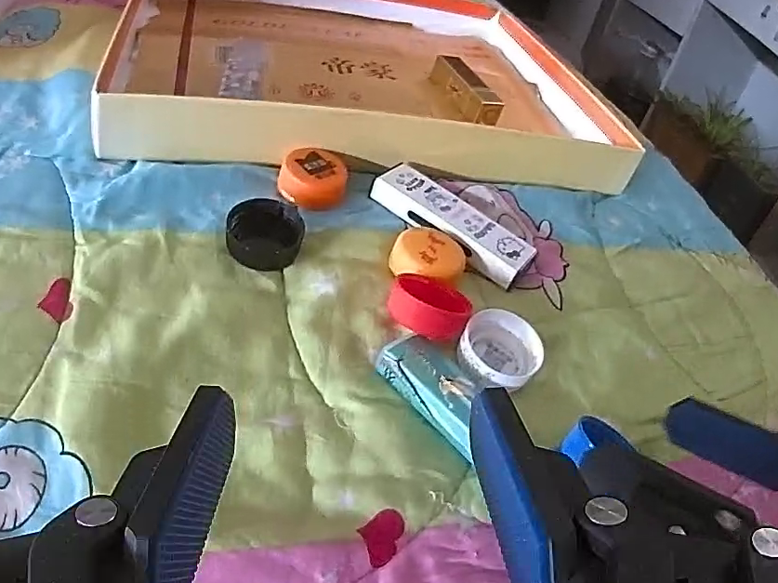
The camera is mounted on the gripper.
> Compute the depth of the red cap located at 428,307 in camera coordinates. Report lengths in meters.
0.195 m
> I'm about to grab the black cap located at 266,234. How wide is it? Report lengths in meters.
0.031 m
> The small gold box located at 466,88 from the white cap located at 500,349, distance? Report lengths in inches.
7.8 in
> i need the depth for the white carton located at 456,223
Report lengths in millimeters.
248 mm
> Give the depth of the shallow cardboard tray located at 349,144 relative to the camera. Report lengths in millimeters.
267 mm
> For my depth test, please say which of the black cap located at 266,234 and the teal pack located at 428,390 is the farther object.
The black cap
